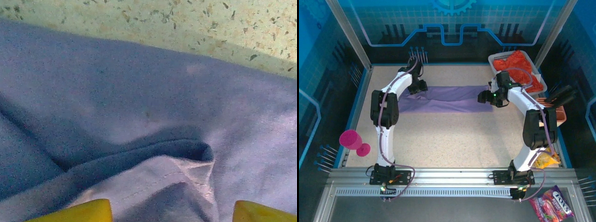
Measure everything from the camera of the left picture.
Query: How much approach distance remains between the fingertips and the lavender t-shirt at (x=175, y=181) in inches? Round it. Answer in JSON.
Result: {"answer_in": 1}
